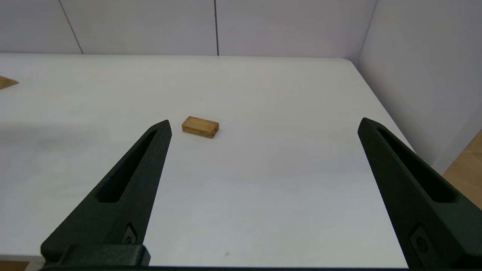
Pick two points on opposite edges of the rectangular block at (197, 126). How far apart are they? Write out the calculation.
Physical size ≈ 6.0 cm
Edges: (183, 123), (217, 131)
Apparent size = √((217 − 183)² + (131 − 123)²) = 35 px
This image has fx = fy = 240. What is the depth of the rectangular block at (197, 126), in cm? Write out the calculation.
Depth = focal length × physical size / apparent size = 240 × 6.0 / 35 = 41.1 cm
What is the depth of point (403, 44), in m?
0.461
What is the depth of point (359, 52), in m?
0.638
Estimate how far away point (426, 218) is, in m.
0.075
